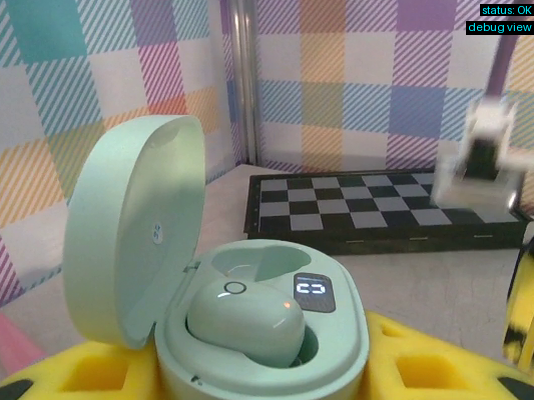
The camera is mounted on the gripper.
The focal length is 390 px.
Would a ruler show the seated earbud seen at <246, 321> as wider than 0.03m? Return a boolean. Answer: false
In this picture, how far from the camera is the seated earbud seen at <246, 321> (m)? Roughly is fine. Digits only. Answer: 0.06
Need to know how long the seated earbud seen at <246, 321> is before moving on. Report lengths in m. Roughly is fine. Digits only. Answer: 0.02
